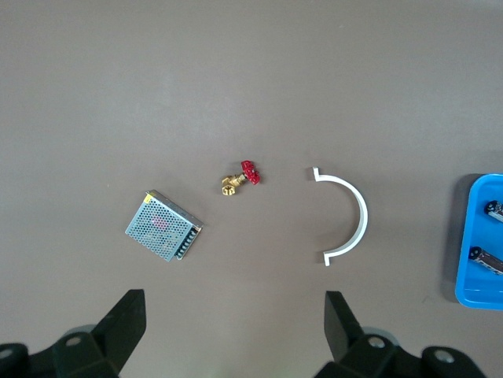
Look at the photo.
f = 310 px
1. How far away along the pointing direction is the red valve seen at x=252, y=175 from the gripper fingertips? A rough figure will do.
About 42 centimetres.
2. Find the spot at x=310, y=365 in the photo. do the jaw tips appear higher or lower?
Higher.
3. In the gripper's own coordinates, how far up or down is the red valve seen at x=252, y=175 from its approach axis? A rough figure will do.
Up: 6 centimetres.
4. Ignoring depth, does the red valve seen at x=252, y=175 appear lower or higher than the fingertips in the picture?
Higher.
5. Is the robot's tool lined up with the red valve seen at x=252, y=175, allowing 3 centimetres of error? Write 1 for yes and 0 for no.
0
